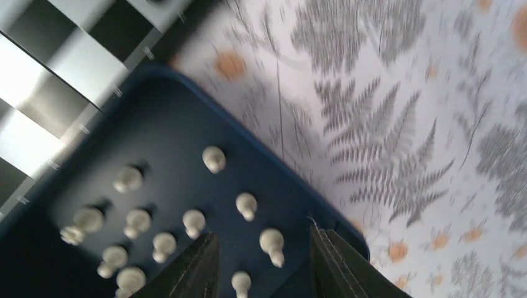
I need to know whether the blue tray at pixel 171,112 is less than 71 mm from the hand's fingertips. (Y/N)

N

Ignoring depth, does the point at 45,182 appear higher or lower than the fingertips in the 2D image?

higher

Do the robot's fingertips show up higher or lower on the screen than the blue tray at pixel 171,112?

lower

